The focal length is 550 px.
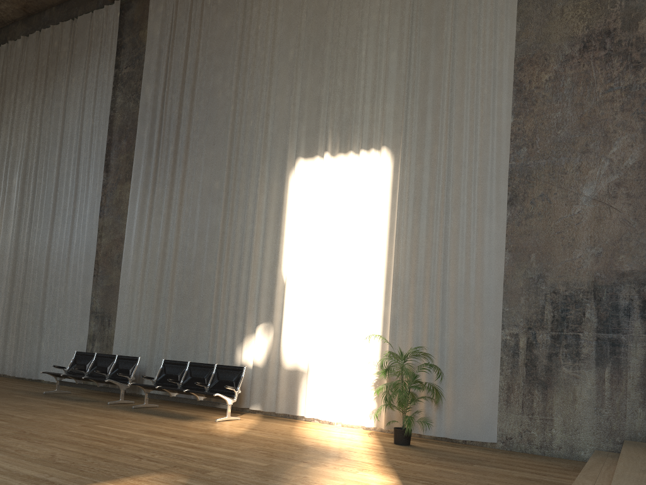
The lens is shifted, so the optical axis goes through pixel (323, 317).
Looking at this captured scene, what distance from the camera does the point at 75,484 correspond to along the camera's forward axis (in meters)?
4.13

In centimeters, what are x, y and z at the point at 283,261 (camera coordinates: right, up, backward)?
(-68, 97, -954)

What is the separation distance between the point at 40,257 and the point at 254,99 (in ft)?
21.4

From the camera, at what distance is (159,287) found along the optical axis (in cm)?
1090

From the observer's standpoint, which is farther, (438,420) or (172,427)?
(438,420)

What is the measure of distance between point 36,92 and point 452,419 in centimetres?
1280

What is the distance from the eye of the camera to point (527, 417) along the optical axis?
24.5ft

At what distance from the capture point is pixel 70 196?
12.6m

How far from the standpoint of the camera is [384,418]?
821cm

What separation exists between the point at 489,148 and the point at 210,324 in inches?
222

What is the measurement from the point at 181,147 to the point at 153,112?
48.3 inches

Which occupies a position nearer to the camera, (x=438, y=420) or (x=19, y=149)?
(x=438, y=420)

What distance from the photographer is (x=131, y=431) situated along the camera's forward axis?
675cm

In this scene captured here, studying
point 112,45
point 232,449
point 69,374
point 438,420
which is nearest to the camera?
point 232,449

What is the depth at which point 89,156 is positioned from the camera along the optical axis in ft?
40.8

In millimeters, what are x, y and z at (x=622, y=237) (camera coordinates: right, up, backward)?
(3833, 1029, -7099)

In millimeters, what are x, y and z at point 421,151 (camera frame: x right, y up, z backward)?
(1491, 2525, -8426)

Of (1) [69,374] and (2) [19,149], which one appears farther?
(2) [19,149]

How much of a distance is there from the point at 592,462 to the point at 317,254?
503cm

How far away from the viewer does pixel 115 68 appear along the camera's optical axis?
1253 centimetres

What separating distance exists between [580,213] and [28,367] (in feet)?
38.6

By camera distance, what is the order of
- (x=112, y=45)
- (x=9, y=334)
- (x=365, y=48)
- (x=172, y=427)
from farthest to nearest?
1. (x=9, y=334)
2. (x=112, y=45)
3. (x=365, y=48)
4. (x=172, y=427)

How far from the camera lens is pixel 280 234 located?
955 cm
